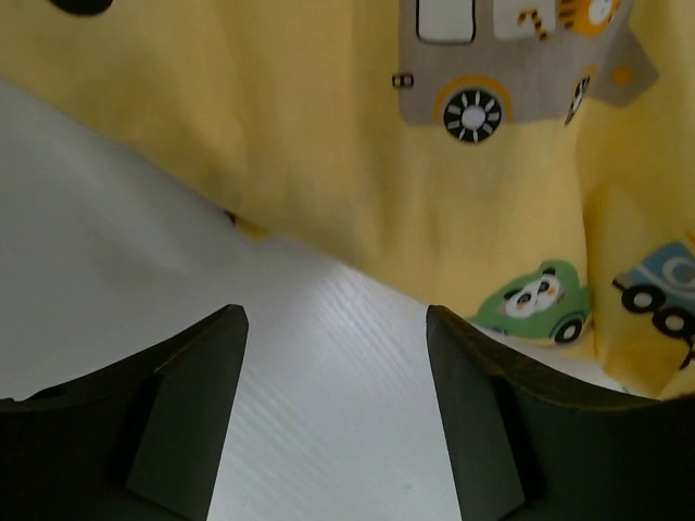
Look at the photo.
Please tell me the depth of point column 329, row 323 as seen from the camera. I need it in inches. 7.3 in
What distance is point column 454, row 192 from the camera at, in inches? 6.0 in
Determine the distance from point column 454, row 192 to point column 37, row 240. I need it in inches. 5.6 in
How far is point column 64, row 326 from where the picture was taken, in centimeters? 14.4 cm
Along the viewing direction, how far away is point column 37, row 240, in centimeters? 13.7 cm
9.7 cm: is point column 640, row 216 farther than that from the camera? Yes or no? yes
